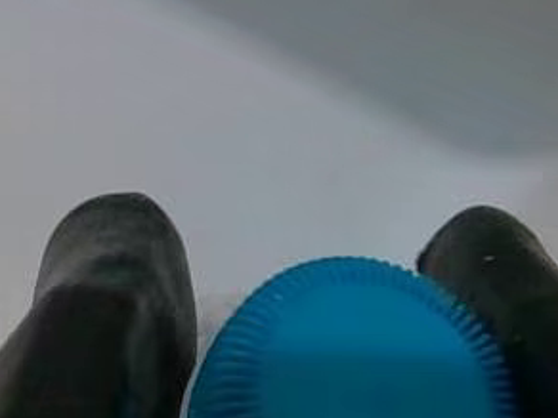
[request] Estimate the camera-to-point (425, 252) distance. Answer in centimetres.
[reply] Approximately 10 centimeters.
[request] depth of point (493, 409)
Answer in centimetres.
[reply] 7 centimeters or so.
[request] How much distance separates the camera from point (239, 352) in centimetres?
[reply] It's 7 centimeters away.
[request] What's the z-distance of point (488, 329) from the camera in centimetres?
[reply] Point (488, 329) sits about 8 centimeters away.
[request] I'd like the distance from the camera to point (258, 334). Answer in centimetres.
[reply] 7 centimeters or so.
